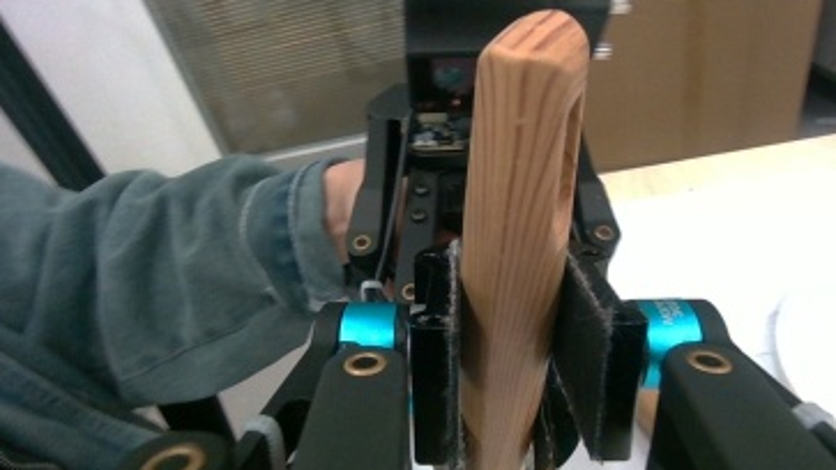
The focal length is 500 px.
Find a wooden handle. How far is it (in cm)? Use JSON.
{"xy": [533, 63], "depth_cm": 7.2}
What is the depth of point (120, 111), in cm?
225.1
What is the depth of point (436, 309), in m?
0.084
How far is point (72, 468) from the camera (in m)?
0.290
